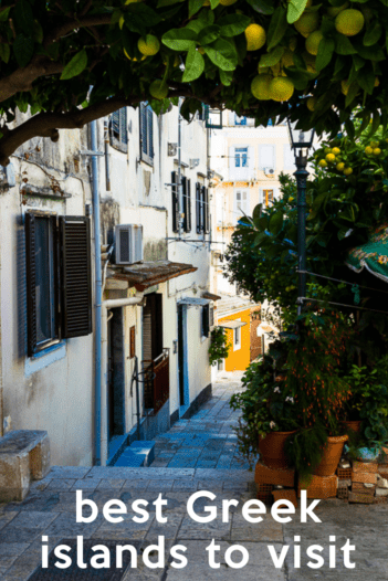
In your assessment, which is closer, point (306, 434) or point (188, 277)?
point (306, 434)

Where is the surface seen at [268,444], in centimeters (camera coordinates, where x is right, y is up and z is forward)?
(63, -131, 579)

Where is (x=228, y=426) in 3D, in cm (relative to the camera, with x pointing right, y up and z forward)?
(76, -301, 1498)

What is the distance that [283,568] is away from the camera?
4.62 meters

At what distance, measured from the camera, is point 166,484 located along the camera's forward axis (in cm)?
652

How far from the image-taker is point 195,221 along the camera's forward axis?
763 inches

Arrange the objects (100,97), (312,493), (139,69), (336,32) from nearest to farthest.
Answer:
(336,32)
(139,69)
(100,97)
(312,493)

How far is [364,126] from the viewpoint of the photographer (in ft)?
8.82

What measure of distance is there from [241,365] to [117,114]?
2348cm

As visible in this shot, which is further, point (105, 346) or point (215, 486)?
point (105, 346)

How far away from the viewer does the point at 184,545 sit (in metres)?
5.04

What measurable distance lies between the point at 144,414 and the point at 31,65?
10.3 metres

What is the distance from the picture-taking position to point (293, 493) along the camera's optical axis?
5730 millimetres

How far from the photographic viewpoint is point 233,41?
2211 millimetres

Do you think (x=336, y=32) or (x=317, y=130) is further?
(x=317, y=130)

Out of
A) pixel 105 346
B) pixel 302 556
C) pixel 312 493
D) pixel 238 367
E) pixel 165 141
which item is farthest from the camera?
pixel 238 367

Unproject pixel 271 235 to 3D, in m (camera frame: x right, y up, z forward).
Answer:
(0.72, 0.51, 6.27)

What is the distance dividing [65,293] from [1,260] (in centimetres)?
146

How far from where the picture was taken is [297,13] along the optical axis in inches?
80.0

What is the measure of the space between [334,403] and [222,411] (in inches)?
520

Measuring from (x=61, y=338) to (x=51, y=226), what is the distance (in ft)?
4.39

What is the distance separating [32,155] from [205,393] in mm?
14269

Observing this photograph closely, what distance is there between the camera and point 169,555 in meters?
4.88
